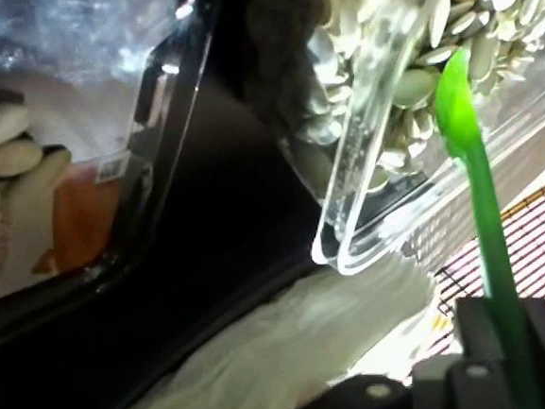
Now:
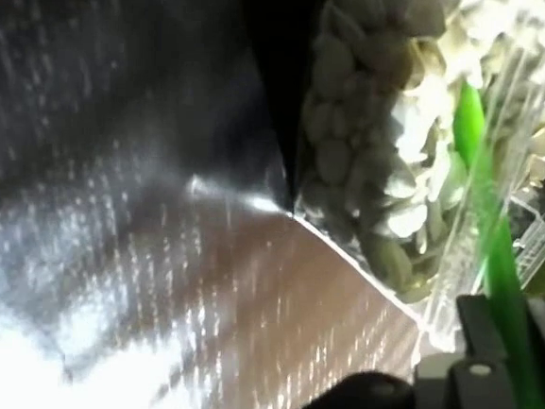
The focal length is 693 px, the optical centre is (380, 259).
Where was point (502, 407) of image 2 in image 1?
on the gripper
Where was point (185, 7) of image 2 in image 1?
out of view
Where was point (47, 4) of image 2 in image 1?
out of view
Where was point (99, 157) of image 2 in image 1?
out of view
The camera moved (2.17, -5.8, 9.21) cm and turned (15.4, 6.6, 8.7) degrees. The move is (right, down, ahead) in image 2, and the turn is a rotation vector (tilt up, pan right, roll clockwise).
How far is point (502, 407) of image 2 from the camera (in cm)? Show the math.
Same point in image 1: it moves with the camera, so can't triangulate
Depth by eye ≈ 11.2 cm
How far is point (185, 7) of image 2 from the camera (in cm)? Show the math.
Same point in image 1: out of view, so can't triangulate
Depth by eye ≈ 14.1 cm
